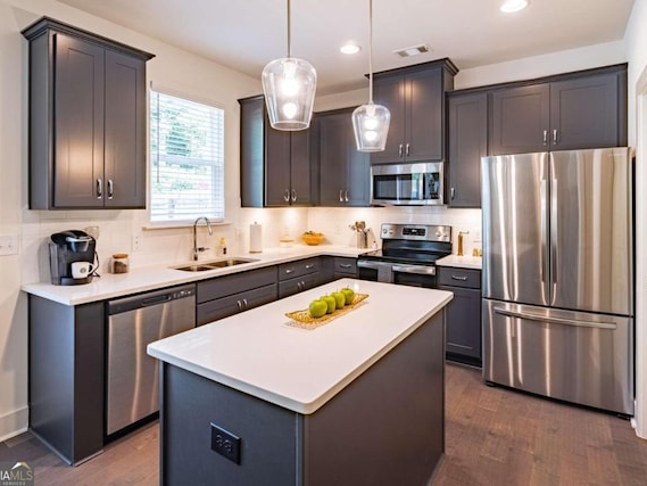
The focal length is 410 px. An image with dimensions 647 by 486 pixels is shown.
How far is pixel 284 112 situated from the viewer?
1.69 m

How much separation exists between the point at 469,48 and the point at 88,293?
351 centimetres

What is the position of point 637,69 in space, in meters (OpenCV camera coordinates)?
(2.04, -1.12, 2.66)

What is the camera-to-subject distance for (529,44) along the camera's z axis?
3510 mm

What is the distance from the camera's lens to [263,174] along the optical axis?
414 cm

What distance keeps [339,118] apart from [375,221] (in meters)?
1.23

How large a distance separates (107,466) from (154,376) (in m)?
0.56

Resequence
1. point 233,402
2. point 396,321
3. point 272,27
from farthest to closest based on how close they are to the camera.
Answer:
point 272,27 > point 396,321 > point 233,402

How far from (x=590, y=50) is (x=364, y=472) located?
3876 millimetres

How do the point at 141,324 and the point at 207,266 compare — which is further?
the point at 207,266

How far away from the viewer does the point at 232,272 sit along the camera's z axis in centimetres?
329

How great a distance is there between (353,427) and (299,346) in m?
0.34

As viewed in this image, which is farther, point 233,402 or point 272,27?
point 272,27

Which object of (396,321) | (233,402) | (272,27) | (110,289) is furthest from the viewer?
(272,27)

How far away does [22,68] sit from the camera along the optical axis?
2600mm

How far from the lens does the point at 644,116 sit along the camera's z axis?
2.55m

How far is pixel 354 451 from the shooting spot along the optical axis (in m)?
1.44

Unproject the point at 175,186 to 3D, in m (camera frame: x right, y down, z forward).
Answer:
(-1.31, -0.50, 3.65)

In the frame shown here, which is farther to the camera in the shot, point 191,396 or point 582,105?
point 582,105

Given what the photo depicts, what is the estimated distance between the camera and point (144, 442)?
8.37 feet

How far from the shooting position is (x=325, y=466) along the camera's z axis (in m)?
1.28

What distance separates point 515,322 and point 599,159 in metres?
1.31

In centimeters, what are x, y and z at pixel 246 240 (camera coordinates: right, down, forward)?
(-82, -2, 436)
